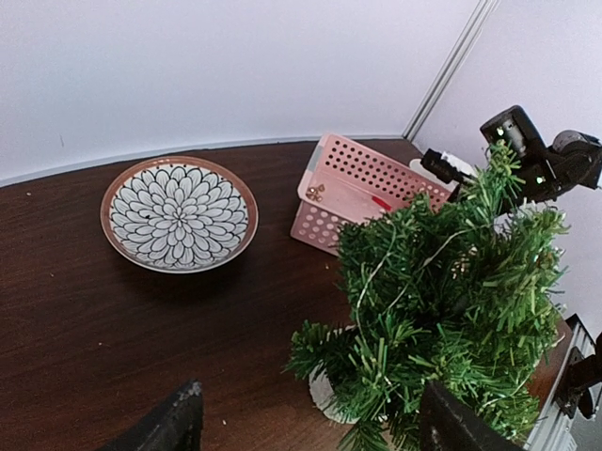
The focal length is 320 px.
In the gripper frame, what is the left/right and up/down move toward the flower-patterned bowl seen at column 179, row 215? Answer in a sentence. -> To center the flower-patterned bowl seen at column 179, row 215 on the tool axis, the gripper moves 18.0 cm left and 5.5 cm down.
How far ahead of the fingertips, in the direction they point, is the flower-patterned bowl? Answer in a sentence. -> To be level with the flower-patterned bowl, the gripper must still advance 31.3 cm.
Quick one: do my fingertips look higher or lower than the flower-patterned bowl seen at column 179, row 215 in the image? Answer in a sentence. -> In the image, the fingertips appear lower than the flower-patterned bowl seen at column 179, row 215.
